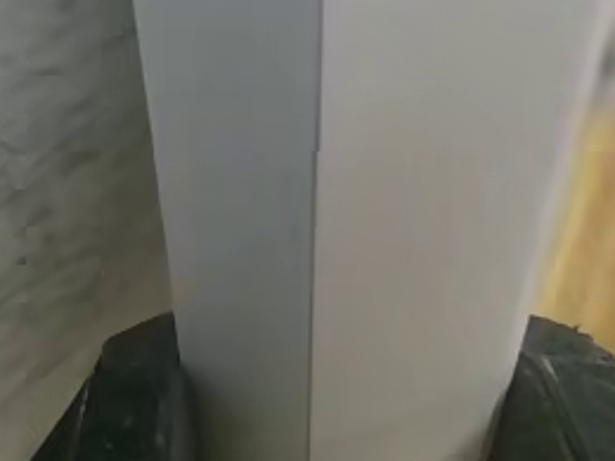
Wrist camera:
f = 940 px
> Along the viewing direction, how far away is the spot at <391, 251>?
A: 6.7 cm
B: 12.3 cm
A
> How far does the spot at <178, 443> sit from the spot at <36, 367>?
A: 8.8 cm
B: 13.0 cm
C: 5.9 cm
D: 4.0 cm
D
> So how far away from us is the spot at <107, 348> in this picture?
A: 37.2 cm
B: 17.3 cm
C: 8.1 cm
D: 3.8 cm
C
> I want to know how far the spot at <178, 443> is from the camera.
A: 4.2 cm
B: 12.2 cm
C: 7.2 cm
C
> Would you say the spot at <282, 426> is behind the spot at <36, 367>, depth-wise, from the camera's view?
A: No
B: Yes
A
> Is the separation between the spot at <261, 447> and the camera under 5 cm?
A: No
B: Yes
A
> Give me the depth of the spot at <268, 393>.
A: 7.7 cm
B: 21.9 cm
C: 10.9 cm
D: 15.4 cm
A
